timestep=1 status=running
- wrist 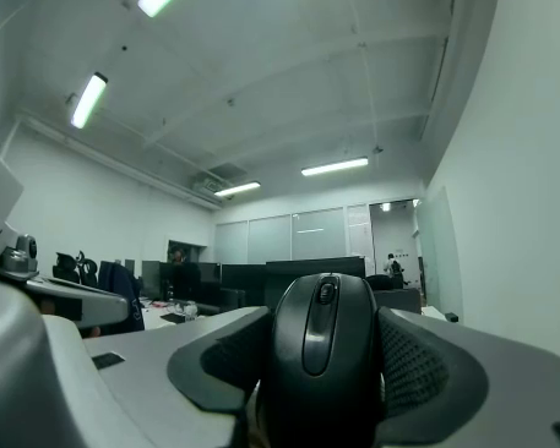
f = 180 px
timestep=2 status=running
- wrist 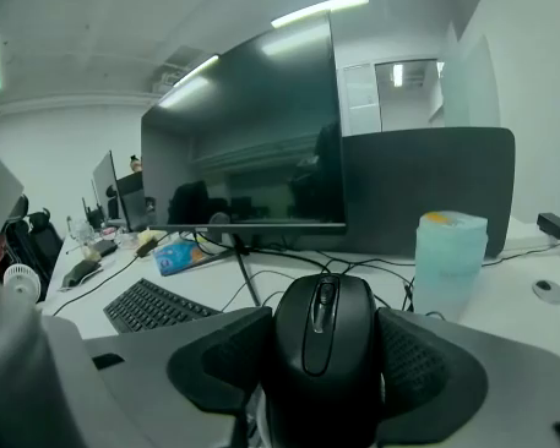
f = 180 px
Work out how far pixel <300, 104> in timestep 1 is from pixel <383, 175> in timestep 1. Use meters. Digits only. 2.47
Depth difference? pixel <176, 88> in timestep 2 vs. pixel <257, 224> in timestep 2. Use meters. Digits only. 0.06
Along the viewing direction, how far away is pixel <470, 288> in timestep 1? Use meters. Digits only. 1.56
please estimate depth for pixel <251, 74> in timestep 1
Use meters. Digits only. 2.37
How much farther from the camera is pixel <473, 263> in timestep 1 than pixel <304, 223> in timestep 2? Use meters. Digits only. 1.19
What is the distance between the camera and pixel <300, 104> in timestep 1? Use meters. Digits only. 3.17
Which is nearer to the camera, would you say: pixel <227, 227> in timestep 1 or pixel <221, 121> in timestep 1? pixel <221, 121> in timestep 1
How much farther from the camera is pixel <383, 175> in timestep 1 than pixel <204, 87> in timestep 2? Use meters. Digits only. 3.43
